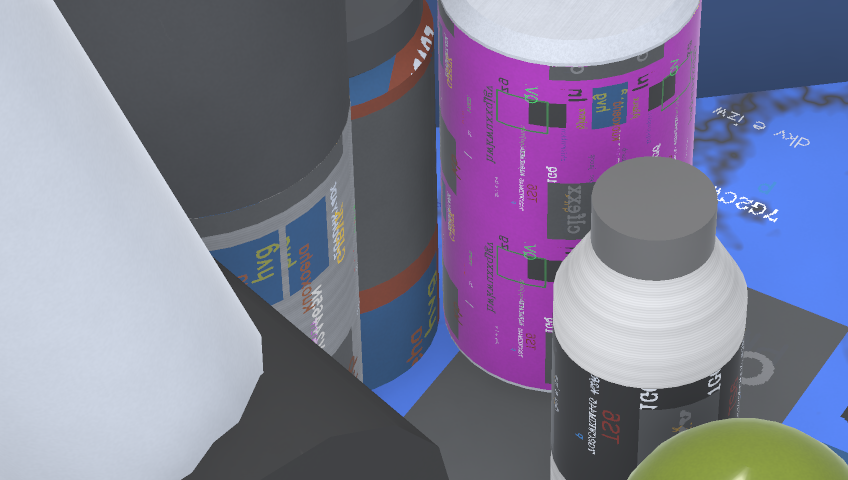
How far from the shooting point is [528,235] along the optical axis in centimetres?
76.0

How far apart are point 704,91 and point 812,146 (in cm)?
3.8

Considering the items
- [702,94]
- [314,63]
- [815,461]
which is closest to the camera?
[314,63]

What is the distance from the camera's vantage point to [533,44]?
2.364ft

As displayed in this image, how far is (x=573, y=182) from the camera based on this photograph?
745 millimetres

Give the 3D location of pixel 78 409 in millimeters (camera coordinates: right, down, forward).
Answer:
(-61, 30, 524)

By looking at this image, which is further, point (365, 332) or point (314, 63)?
point (365, 332)

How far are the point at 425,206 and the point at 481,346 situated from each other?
47 mm

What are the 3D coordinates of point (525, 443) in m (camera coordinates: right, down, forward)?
(0.027, 0.054, 0.789)

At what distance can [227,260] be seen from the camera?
0.644 metres

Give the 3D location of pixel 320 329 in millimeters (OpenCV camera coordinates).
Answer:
(-23, 20, 676)

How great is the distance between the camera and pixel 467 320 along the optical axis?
797 mm

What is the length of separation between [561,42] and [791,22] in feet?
0.573

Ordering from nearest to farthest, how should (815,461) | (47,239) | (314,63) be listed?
(47,239) → (314,63) → (815,461)

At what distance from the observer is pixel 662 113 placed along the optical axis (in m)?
0.741

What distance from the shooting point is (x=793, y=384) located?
0.803 meters

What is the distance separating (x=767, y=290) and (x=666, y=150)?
3.65 inches

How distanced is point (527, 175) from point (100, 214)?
26.0 cm

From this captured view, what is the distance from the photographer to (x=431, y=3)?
851mm

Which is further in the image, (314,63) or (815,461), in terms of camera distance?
(815,461)

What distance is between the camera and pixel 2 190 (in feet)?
1.566

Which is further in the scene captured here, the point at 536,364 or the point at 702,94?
the point at 702,94

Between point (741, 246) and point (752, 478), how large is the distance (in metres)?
0.164
